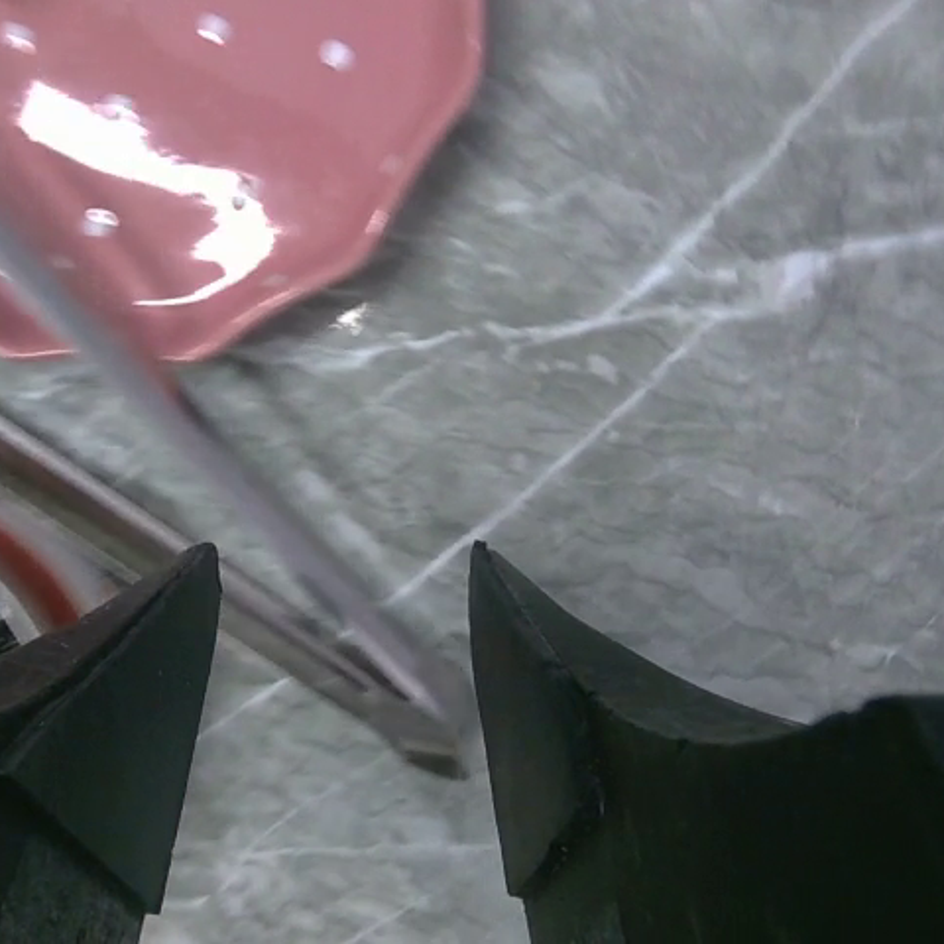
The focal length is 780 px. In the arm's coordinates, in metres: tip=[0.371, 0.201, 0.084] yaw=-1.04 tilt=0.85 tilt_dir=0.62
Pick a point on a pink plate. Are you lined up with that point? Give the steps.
Pink plate: at (205, 158)
Going straight down, the gripper lands at: (377, 526)
Error right in the image ≈ -0.044 m
Error up in the image ≈ 0.100 m
Image right, in the arm's axes = (cos(yaw), sin(yaw)) = (cos(-1.04), sin(-1.04)) = (0.506, -0.862)
Image up, in the arm's axes = (-sin(yaw), cos(yaw)) = (0.862, 0.506)
Move = error right × image right + error up × image up = -0.044 × (0.506, -0.862) + 0.100 × (0.862, 0.506) = (0.064, 0.089) m
New position = tip + move = (0.371, 0.201) + (0.064, 0.089) = (0.435, 0.290) m
Length of the move = √(0.064² + 0.089²) = 0.110 m
Lined up (within 0.02 m)? 0.110 ≥ 0.02, so no
